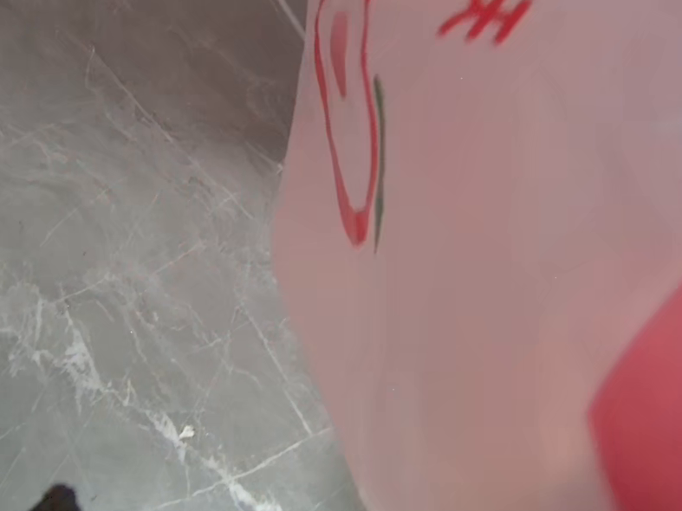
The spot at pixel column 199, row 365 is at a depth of 13.2 in.
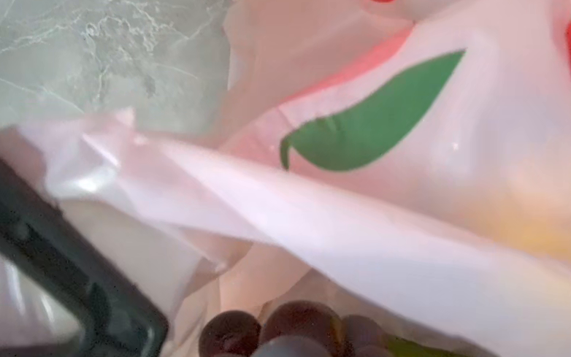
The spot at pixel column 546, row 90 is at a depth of 3.4 in.
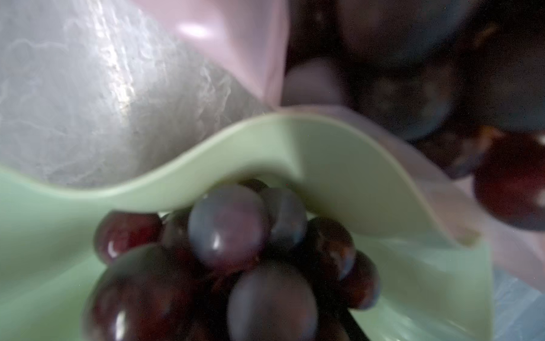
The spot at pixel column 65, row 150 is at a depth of 3.7 in.
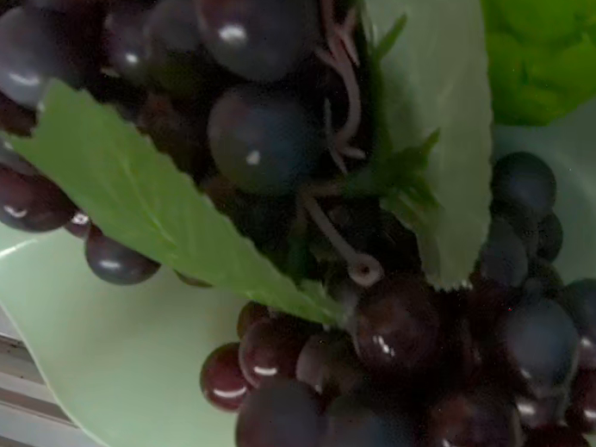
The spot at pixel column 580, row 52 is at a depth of 3.8 in.
